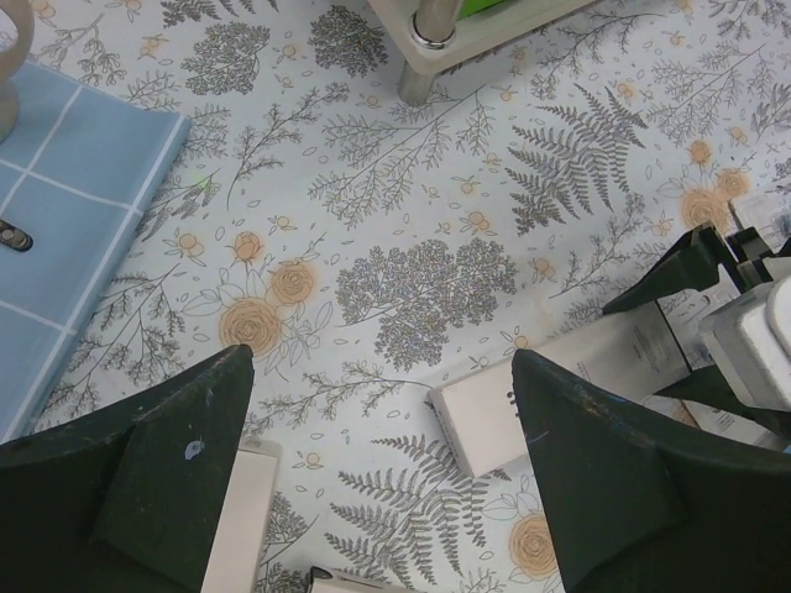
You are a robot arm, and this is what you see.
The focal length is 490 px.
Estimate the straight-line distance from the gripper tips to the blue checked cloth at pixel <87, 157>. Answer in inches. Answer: Approx. 11.1 inches
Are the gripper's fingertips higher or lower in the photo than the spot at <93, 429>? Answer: Higher
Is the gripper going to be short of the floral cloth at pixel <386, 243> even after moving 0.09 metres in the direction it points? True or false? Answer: True
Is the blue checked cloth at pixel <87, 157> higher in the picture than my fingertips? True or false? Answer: True
